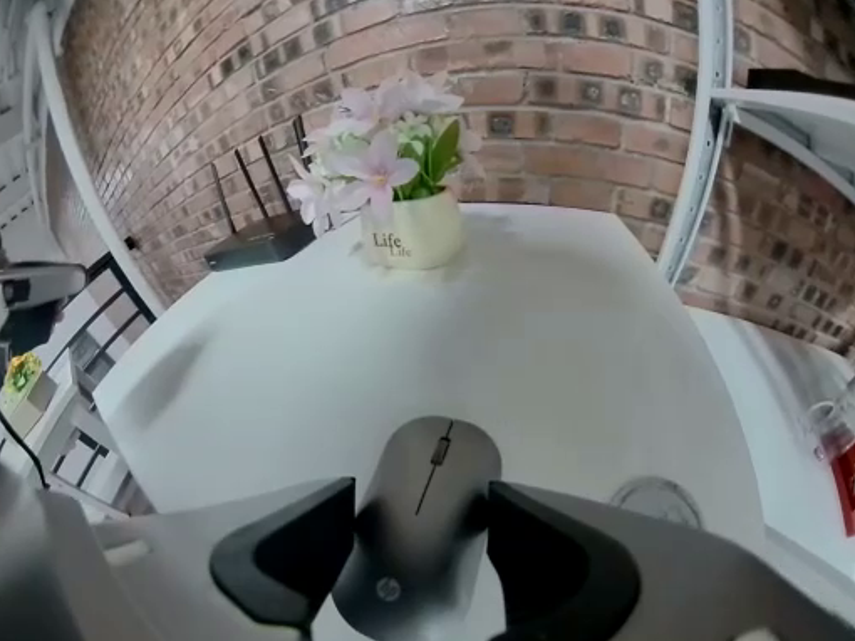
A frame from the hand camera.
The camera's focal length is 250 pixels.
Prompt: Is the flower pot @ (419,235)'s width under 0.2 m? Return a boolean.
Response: True

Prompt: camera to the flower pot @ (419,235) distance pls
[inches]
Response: 10.1 in

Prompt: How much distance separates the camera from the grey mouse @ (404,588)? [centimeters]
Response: 6.8 cm

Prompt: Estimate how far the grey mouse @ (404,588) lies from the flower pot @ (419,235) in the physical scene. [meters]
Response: 0.281 m

